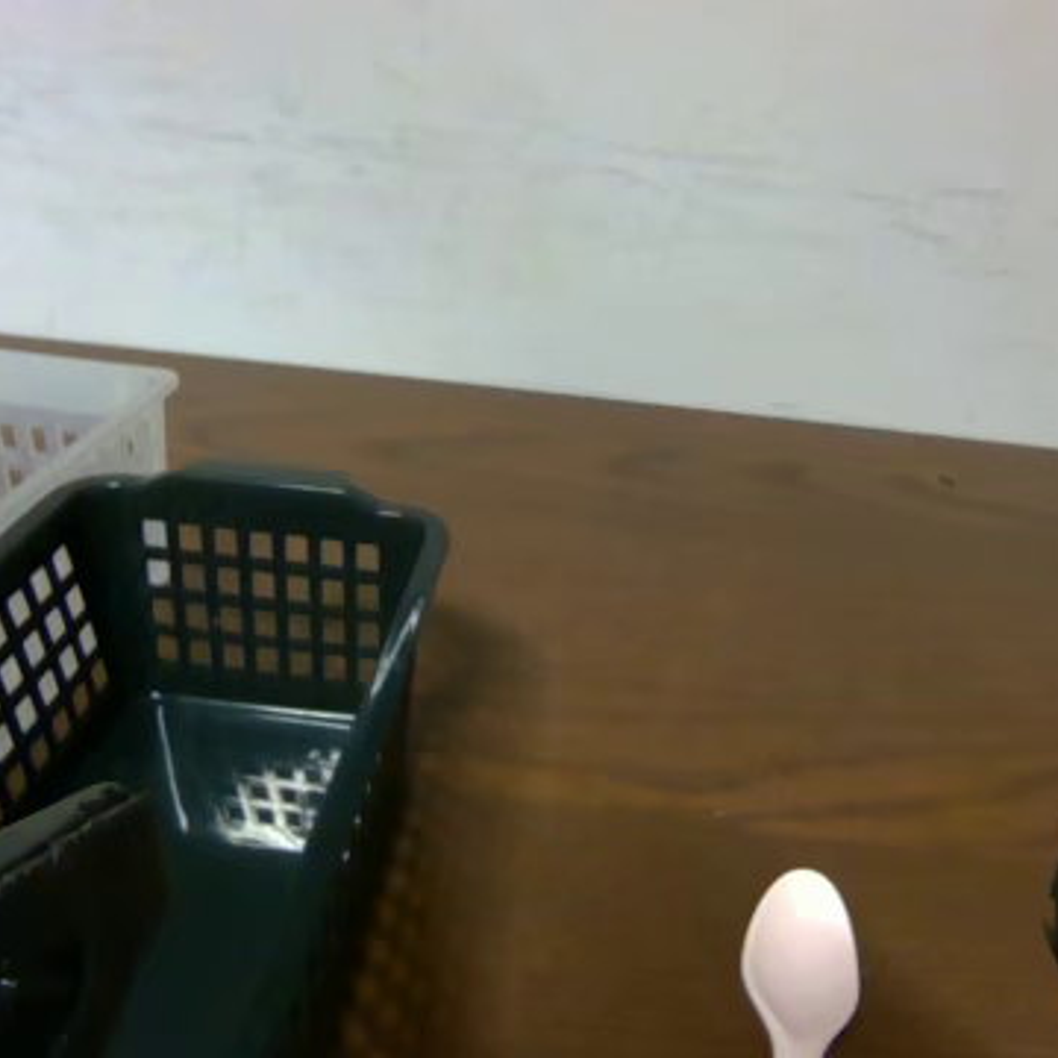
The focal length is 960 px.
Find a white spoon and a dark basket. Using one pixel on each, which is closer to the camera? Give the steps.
White spoon: at (800, 941), depth ≈ 28.3 cm
Dark basket: at (168, 645), depth ≈ 34.9 cm
Depths: 28.3 < 34.9
Closer: white spoon
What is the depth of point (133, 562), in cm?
32.9
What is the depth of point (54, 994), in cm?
8.0
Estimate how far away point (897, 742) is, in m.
0.367
